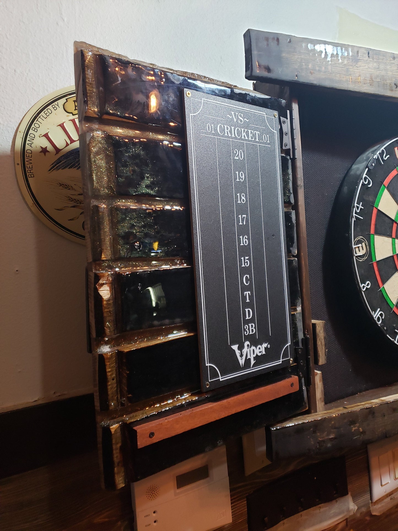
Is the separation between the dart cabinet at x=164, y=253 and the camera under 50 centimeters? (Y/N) N
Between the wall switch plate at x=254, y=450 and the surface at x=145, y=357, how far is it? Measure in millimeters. 381 millimeters
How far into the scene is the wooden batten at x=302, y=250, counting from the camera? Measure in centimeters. 84.0 centimeters
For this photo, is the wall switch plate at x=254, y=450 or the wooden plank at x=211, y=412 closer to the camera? The wooden plank
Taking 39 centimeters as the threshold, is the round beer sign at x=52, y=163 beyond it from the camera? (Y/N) Y
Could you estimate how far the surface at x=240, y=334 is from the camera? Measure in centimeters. 74.3 centimeters
